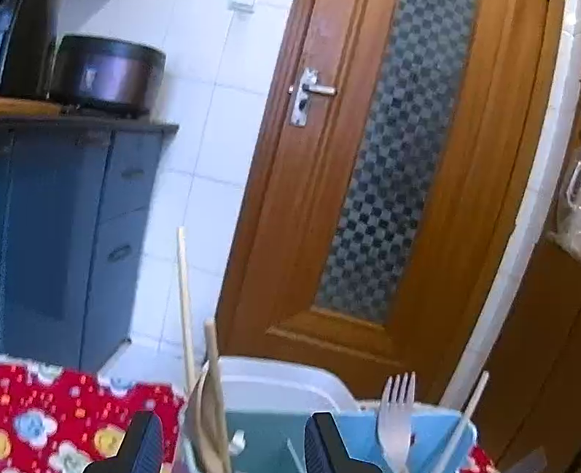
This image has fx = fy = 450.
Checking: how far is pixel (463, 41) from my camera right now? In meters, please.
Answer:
I'd say 1.268 m.
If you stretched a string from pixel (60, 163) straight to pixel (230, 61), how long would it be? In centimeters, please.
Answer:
approx 72.6 cm
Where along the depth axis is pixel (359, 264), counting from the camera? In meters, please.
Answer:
Depth: 1.428 m.
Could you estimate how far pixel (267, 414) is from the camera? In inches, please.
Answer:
Pixel (267, 414) sits about 9.0 in away.
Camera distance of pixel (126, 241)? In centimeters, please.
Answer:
Close to 127.5 cm.
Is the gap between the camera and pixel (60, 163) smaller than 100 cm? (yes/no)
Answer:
Yes.
